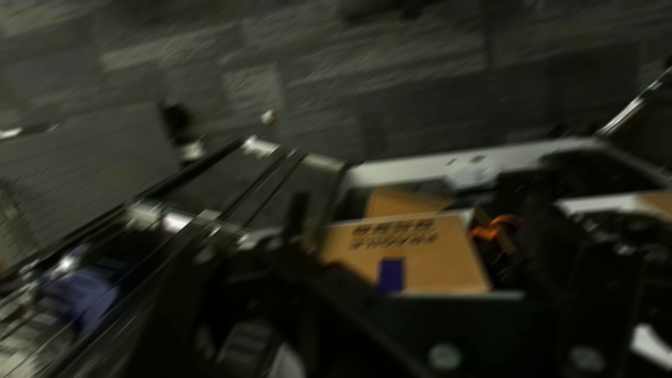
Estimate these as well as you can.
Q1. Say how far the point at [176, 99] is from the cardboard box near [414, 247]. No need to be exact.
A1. about 5 ft

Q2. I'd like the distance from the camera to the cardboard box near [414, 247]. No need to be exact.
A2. about 3 ft

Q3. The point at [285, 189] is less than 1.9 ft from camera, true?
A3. no

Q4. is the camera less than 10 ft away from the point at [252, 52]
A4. yes

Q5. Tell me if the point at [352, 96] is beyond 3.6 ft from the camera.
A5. yes

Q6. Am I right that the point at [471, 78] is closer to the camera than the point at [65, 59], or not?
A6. yes

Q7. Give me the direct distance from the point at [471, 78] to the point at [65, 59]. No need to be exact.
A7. about 6 ft

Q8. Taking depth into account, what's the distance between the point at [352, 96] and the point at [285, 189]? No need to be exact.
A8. about 2 ft

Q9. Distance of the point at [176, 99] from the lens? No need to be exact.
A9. about 6 ft

